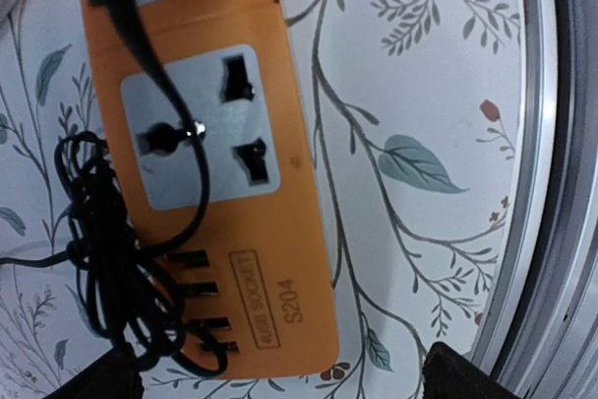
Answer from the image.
1. For the TCP to reach the orange power strip at (256, 268), what translation is needed in the TCP frame? Answer in a sentence.
0.3in left, 1.4in up and 0.2in forward to get there.
